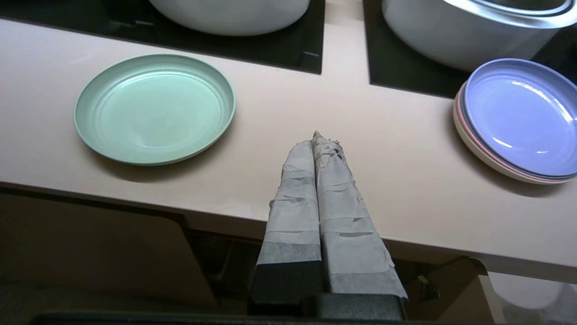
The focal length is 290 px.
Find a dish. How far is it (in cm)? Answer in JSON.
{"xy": [155, 109], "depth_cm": 39.1}
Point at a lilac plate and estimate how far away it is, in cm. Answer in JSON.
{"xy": [518, 117], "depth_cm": 42.9}
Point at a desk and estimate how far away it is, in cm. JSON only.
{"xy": [360, 149], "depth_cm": 40.2}
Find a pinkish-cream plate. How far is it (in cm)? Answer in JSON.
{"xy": [469, 139], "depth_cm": 40.1}
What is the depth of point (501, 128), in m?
0.417
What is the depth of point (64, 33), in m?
0.450
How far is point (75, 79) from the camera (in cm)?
40.3
